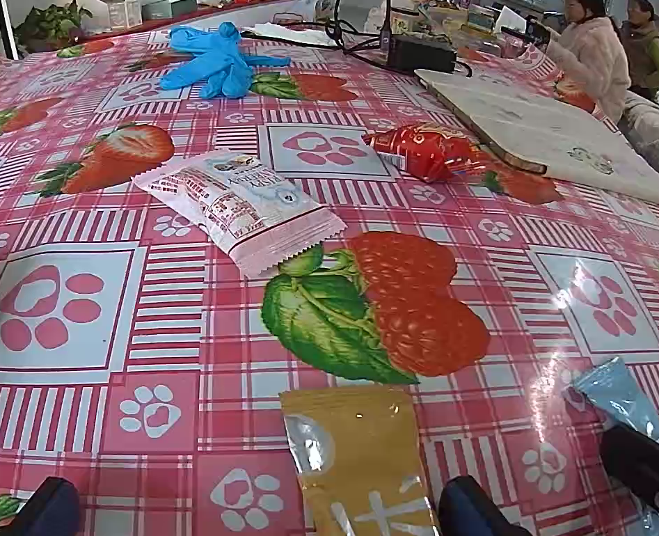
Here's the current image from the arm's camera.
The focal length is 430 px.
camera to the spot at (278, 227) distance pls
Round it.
17cm

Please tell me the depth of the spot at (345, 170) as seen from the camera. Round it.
23cm

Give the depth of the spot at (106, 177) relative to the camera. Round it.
21cm

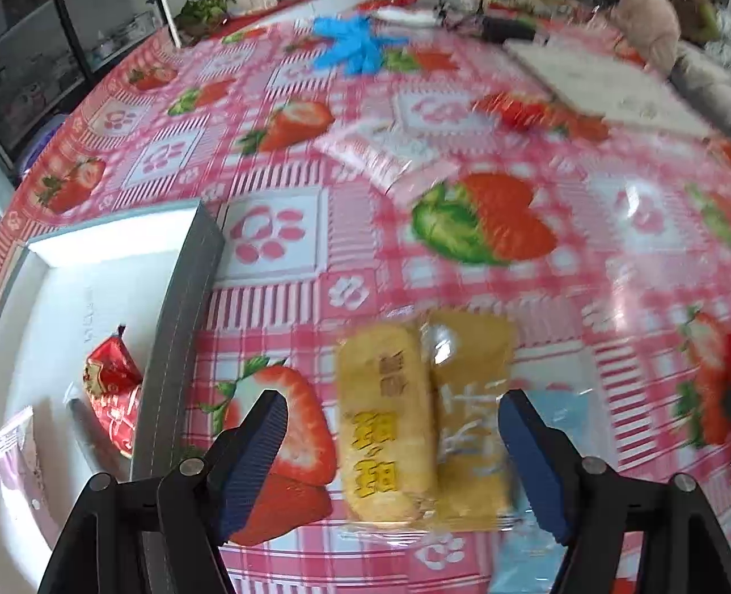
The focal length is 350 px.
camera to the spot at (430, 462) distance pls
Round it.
11cm

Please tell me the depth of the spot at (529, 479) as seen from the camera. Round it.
8cm

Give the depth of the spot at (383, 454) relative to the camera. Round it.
12cm

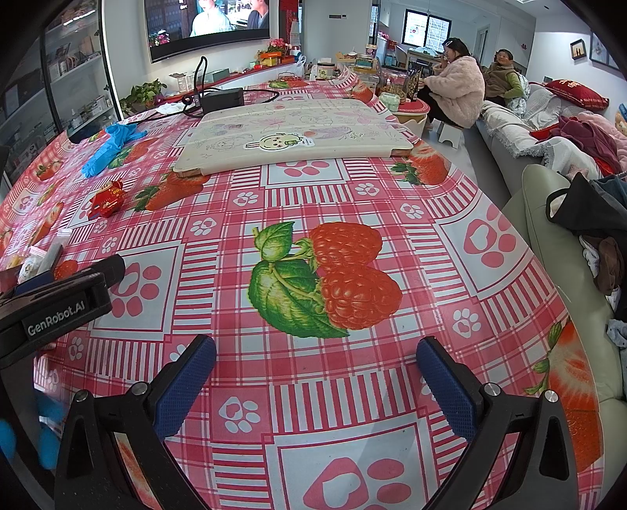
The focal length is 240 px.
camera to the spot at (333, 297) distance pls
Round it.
13cm

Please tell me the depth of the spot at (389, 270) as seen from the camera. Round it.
14cm

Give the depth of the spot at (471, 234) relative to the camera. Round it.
14cm

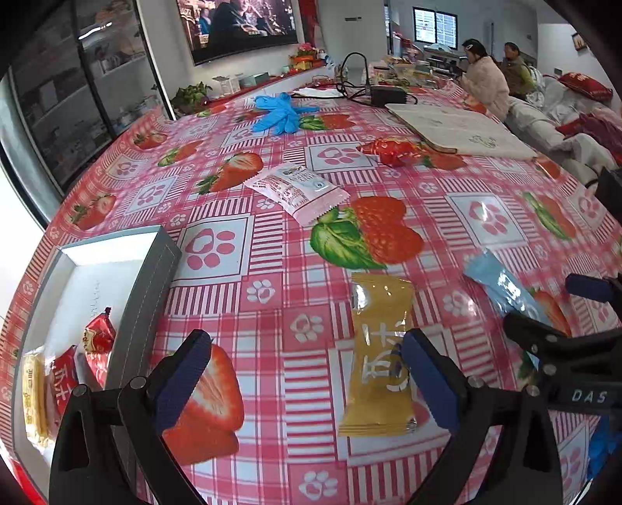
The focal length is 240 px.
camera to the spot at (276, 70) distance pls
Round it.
223cm

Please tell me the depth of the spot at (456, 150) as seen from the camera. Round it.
23cm

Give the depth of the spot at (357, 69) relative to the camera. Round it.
287cm

